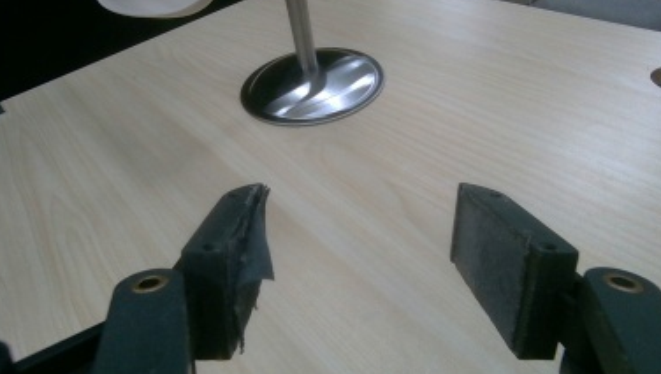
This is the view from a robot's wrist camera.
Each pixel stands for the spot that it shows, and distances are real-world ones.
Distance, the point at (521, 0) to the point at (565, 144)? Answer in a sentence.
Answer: From the point at (521, 0) to the point at (565, 144) it is 1.853 m.
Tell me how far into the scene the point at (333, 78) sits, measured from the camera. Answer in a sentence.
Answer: The depth of the point at (333, 78) is 0.375 m.
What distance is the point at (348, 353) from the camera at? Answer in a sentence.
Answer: Seen from the camera, the point at (348, 353) lies at a depth of 0.197 m.
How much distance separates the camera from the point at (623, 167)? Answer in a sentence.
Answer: The distance between the camera and the point at (623, 167) comes out to 0.264 m.
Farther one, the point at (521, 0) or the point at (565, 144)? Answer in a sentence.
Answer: When the point at (521, 0) and the point at (565, 144) are compared by camera distance, the farther is the point at (521, 0).
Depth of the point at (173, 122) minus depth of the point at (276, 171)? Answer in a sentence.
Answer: The range offset of the point at (173, 122) beyond the point at (276, 171) is 0.067 m.
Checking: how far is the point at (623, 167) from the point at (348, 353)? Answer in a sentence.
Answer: The direct distance between the point at (623, 167) and the point at (348, 353) works out to 0.226 m.
